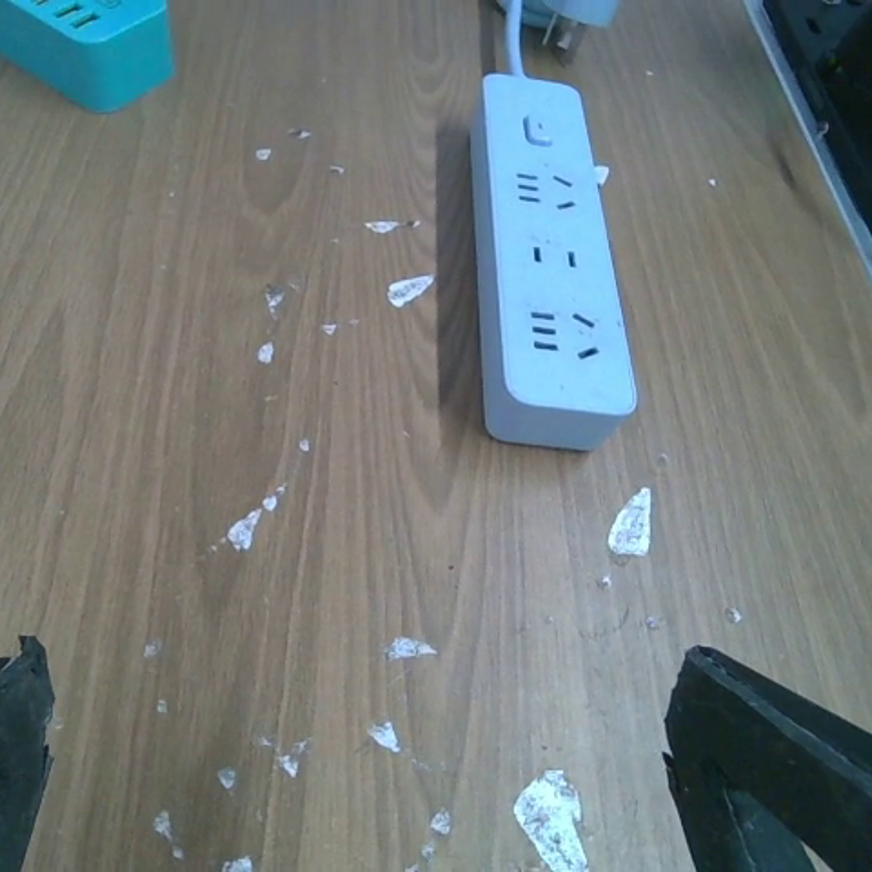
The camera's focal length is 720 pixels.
1. How far from the camera would you say the blue cube socket is in cm?
28.1 cm
2. By how much, and which way, is the blue cube socket off to the side of the gripper in cm?
Left by 10.0 cm
3. how far up or down should you move the gripper, in its own frame, to line up on the blue cube socket in cm?
Up by 9.1 cm
